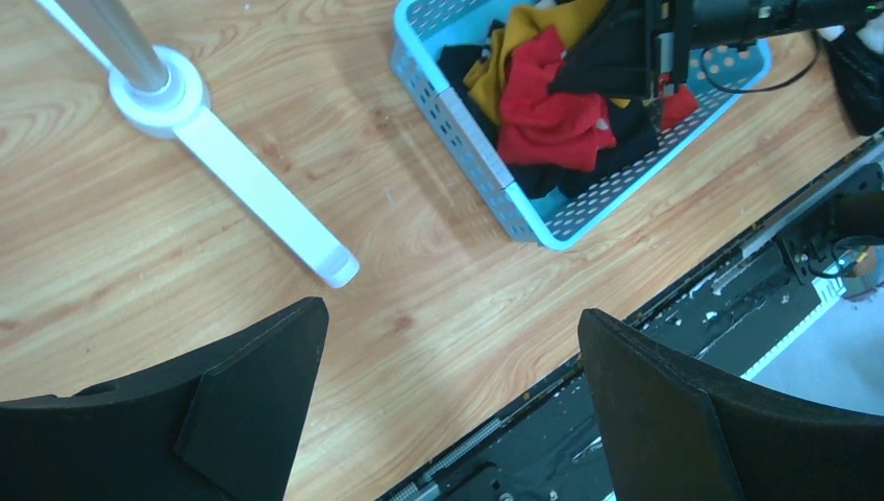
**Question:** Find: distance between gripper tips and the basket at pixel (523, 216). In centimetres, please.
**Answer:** 18.8

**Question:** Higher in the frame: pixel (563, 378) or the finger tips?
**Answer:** the finger tips

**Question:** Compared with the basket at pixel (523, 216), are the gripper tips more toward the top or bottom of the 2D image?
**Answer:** bottom

